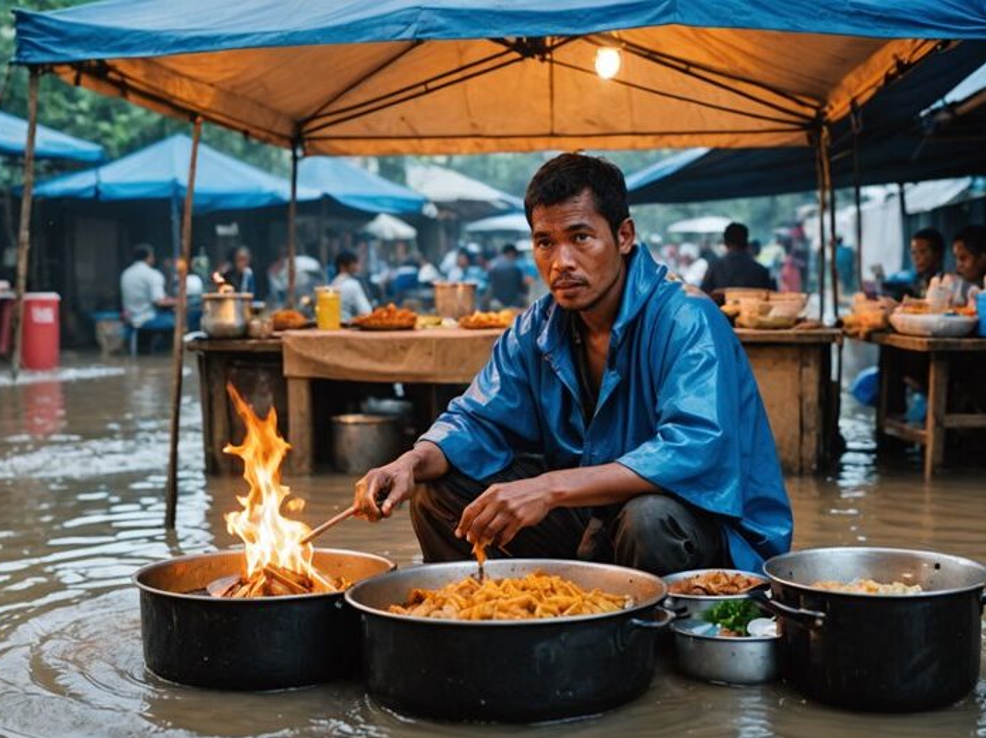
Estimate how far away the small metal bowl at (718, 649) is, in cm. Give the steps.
Edge pixels: (672, 641), (778, 666)
Real span ≈ 31.2 cm
Span in the image = √((778 - 672)² + (666 - 641)²) = 109 px
Focal length ≈ 1230 px
Distance from the camera = focal length · real span / span in the image = 1230 · 31.2 / 109 = 352.1 cm
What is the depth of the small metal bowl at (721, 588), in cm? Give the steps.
Edge pixels: (666, 597), (767, 583)
Real span ≈ 29.8 cm
Span in the image = √((767 - 666)² + (597 - 583)²) = 102 px
Distance from the camera = focal length · real span / span in the image = 1230 · 29.8 / 102 = 359.4 cm
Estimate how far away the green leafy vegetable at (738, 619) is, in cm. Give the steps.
Edge pixels: (702, 616), (766, 616)
Real span ≈ 18.5 cm
Span in the image = 766 - 702 = 64 px
Distance from the camera = focal length · real span / span in the image = 1230 · 18.5 / 64 = 355.5 cm
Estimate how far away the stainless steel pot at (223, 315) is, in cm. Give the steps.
Edge pixels: (201, 315), (251, 315)
Real span ≈ 32.0 cm
Span in the image = 251 - 201 = 50 px
Distance from the camera = focal length · real span / span in the image = 1230 · 32.0 / 50 = 787.2 cm
